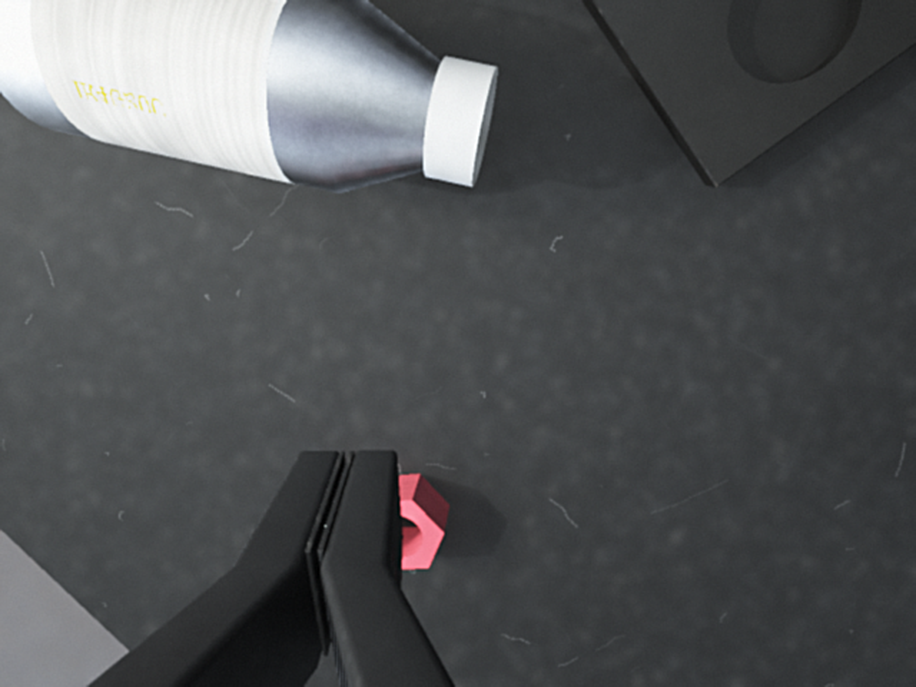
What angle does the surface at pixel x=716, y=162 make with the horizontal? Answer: approximately 0 degrees
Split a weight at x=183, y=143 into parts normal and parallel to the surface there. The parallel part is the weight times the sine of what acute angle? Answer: approximately 51 degrees
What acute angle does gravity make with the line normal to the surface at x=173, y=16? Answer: approximately 23 degrees
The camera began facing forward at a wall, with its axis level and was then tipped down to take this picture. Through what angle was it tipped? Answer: approximately 68 degrees
